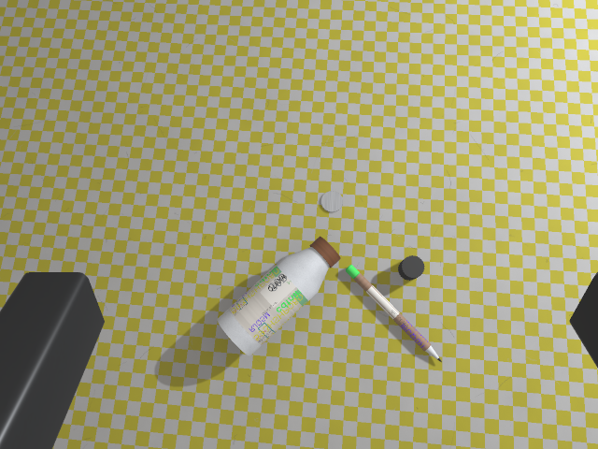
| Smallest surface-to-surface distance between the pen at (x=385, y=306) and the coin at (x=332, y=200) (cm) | 5.8 |
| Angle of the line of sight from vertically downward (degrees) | 13 |
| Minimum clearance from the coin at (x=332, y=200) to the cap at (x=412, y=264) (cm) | 8.2 |
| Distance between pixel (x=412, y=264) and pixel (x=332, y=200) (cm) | 10.5 |
